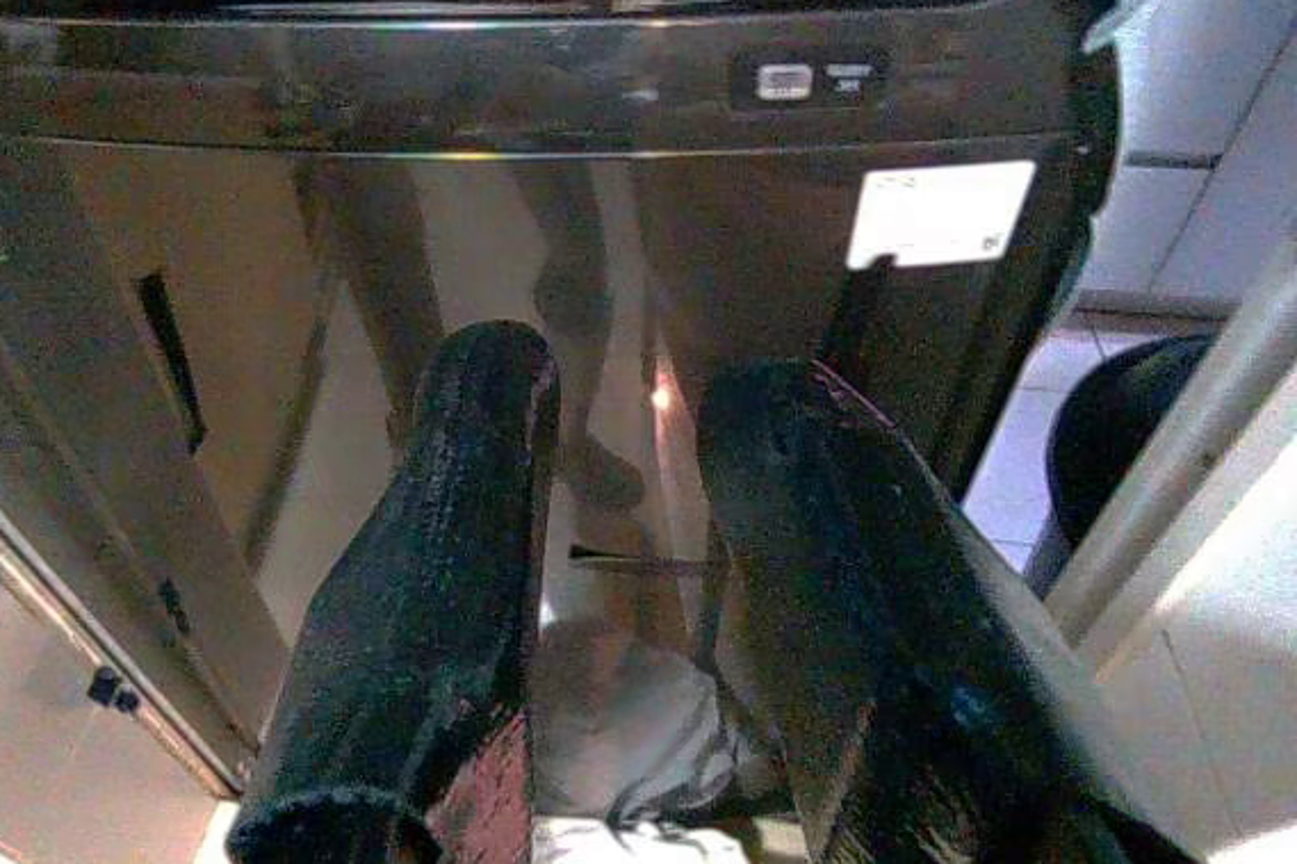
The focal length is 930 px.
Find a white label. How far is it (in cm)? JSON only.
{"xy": [942, 213], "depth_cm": 31.5}
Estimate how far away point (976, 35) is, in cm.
28.0
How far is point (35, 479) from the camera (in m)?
0.479
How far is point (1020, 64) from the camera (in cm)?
28.4
